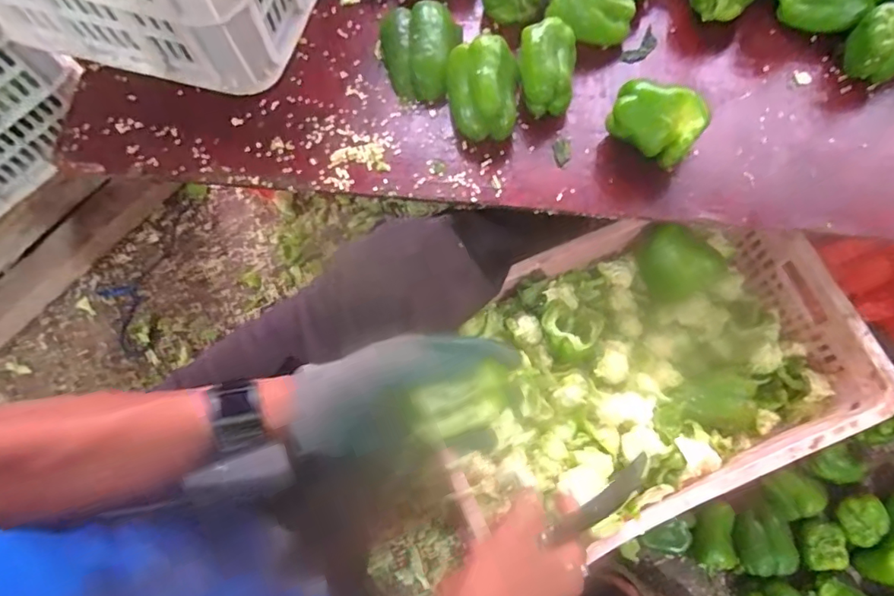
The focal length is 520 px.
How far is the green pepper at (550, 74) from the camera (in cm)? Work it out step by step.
Opposite edges: (546, 17), (546, 118)
True size ≈ 11.3 cm
Size in the image = 118 - 17 = 101 px
Distance from the camera = focal length · true size / size in the image = 520 · 11.3 / 101 = 58.2 cm
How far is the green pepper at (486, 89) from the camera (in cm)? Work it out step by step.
Opposite edges: (481, 34), (481, 143)
True size ≈ 11.9 cm
Size in the image = 143 - 34 = 109 px
Distance from the camera = focal length · true size / size in the image = 520 · 11.9 / 109 = 56.8 cm
